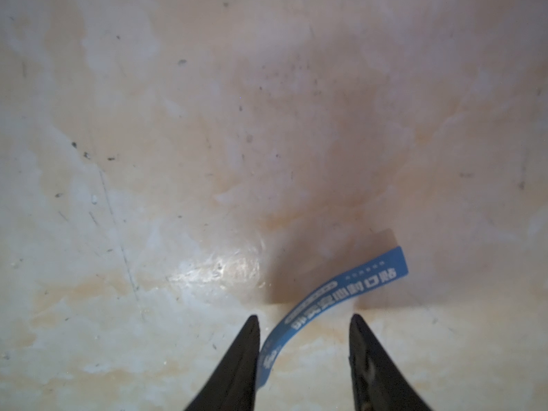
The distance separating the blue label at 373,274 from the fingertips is 0.04m.
